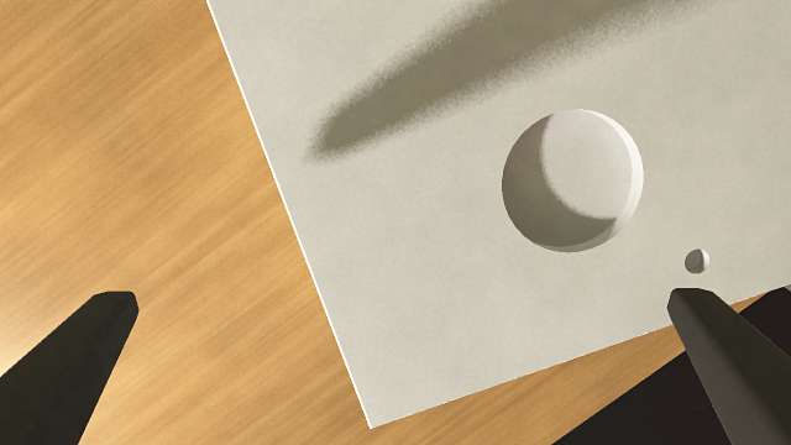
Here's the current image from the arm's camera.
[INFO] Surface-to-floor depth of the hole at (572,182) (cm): 0.5
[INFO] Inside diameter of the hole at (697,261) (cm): 0.5
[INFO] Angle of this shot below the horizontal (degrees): 78
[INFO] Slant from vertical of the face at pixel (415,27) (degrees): 90
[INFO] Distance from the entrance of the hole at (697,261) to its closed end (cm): 0.3
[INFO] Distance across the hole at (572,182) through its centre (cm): 2.9
